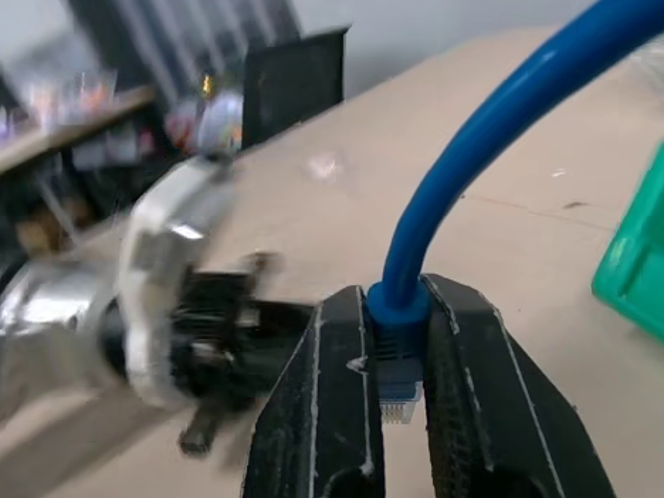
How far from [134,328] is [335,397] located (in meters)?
0.193

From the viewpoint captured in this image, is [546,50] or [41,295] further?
[41,295]

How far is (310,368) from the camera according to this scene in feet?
0.233

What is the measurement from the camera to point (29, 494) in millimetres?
279

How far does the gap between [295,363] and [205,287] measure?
0.645 ft

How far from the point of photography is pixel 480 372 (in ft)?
0.222

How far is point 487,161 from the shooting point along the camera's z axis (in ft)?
0.215

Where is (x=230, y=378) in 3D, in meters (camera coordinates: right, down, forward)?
(-0.044, 0.057, 0.247)

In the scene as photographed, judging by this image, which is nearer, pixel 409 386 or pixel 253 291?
pixel 409 386

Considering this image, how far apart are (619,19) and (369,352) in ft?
0.156

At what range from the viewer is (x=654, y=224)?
0.192 meters

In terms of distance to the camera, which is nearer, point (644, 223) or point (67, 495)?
point (644, 223)

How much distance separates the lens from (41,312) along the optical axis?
257mm

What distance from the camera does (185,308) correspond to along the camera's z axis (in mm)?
253

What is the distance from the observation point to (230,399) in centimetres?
25.3

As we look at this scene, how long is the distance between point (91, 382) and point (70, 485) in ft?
0.170

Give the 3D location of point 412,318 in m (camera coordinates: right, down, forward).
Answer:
(0.012, 0.010, 0.084)

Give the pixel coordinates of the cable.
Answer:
(532, 112)
